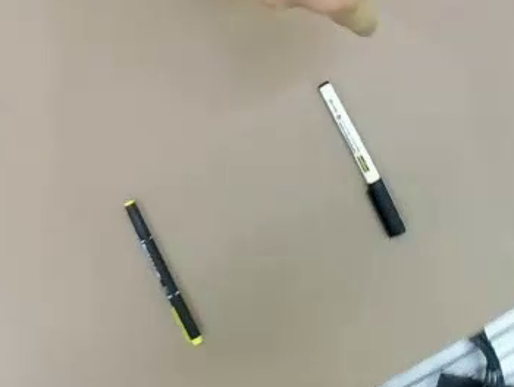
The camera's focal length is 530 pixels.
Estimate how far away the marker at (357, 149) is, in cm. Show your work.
Physical size ≈ 13.7 cm
Endpoints: (325, 82), (398, 235)
Apparent size = √((398 - 325)² + (235 - 82)²) = 170 px
Distance = focal length · physical size / apparent size = 530 · 13.7 / 170 = 42.7 cm
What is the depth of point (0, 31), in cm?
38.8
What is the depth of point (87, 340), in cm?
45.5
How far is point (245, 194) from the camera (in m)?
0.429
